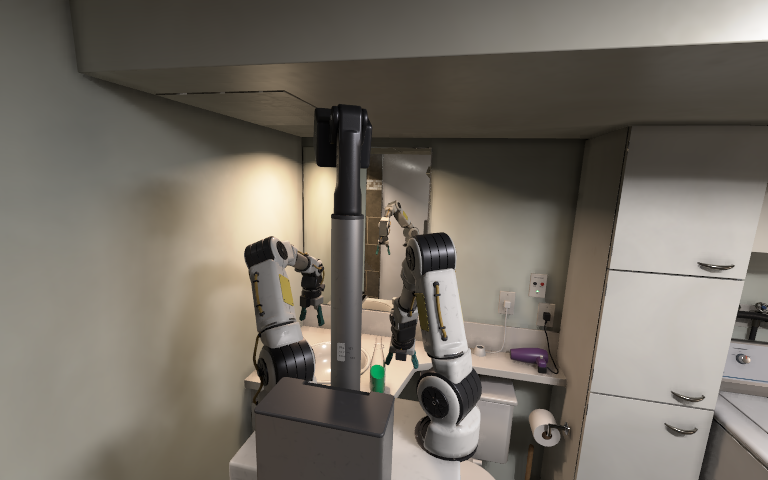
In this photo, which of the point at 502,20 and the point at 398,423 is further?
the point at 398,423

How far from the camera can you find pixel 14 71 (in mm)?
606

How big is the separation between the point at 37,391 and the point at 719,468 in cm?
193.6

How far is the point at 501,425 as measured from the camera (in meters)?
1.524

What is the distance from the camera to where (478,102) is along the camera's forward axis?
85.1 cm

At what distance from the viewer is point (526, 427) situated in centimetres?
170.5

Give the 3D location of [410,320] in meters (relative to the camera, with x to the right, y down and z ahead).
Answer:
(0.072, 0.218, 0.900)

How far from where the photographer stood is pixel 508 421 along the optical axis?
1.515 m

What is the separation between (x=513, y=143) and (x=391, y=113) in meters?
0.732

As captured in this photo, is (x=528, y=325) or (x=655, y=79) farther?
(x=528, y=325)

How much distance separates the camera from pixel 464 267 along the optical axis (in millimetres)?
1637

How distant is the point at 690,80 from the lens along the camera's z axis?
2.054ft

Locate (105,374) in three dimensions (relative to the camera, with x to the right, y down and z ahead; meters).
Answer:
(-0.675, 0.326, 0.806)

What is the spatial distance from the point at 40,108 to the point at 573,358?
1804 mm

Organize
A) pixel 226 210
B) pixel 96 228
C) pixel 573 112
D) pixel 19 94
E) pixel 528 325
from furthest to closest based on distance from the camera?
1. pixel 528 325
2. pixel 226 210
3. pixel 573 112
4. pixel 96 228
5. pixel 19 94

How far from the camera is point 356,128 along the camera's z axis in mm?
491

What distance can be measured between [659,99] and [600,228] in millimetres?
559

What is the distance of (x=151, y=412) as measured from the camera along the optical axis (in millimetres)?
941

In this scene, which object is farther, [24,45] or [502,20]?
[24,45]

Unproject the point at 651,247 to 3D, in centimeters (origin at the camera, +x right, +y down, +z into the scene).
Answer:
(88.2, 2.5, 109.8)

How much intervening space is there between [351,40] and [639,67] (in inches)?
19.43

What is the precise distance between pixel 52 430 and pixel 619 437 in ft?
5.518

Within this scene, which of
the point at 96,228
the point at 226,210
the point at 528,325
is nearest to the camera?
the point at 96,228
